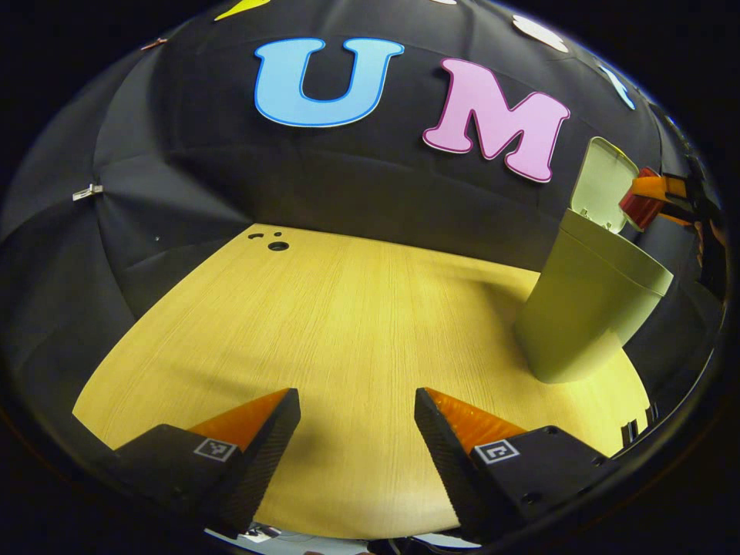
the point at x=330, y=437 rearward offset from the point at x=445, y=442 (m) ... 0.14
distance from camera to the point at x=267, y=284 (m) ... 0.46
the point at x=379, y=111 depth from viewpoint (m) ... 0.43
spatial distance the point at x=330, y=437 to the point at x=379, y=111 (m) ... 0.66
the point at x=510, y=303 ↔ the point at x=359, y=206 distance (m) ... 0.47
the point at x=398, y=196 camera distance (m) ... 0.58
